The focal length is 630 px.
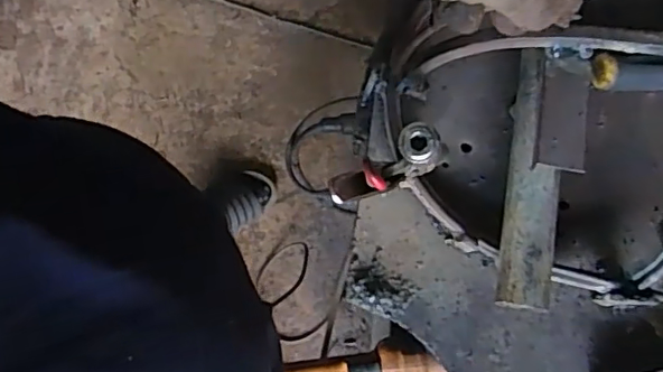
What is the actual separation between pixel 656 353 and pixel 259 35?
1089 mm

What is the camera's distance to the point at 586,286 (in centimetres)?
41.2

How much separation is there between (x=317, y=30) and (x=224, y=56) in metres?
0.21

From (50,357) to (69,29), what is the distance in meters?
1.26

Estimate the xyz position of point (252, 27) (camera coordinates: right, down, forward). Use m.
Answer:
(-0.169, -0.338, 1.352)

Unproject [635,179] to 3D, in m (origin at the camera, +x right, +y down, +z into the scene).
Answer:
(0.216, -0.004, 0.450)

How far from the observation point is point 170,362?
0.831ft

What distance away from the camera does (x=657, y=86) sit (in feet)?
1.47

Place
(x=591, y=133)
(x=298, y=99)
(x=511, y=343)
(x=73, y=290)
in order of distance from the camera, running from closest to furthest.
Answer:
(x=73, y=290) → (x=511, y=343) → (x=591, y=133) → (x=298, y=99)

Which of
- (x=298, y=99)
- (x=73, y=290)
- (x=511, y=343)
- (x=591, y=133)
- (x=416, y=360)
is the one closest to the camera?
(x=73, y=290)

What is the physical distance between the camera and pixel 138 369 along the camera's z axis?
0.24 m

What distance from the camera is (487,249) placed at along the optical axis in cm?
41.8

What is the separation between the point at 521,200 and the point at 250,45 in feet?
3.40

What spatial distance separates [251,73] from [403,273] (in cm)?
98.1

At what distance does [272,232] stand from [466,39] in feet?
3.02

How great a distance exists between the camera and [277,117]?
1309 millimetres

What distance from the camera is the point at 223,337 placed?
290mm

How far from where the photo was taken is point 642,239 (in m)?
0.44

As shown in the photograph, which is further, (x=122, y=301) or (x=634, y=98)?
(x=634, y=98)

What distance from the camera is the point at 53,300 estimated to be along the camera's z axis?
22.3cm

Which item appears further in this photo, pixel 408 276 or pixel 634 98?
pixel 634 98

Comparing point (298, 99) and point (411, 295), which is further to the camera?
point (298, 99)

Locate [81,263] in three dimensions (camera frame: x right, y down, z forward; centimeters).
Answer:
(-9.2, 2.9, 23.4)
